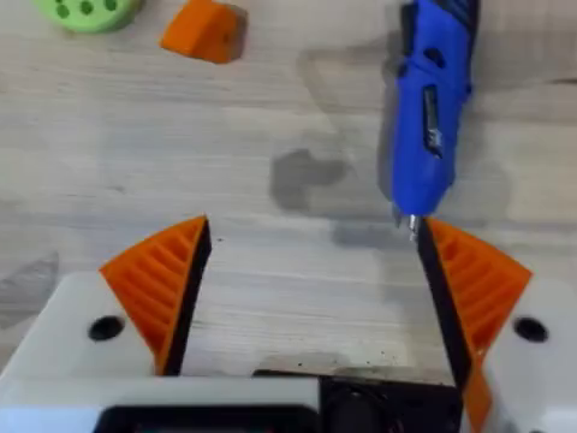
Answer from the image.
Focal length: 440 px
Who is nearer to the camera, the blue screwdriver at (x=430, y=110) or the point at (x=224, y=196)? The blue screwdriver at (x=430, y=110)
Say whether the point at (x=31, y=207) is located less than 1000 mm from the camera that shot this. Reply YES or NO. YES
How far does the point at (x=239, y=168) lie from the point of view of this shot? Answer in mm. 375 mm
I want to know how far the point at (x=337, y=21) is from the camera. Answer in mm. 333 mm
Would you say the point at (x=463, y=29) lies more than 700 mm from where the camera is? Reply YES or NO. NO
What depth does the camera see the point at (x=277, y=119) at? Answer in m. 0.360 m
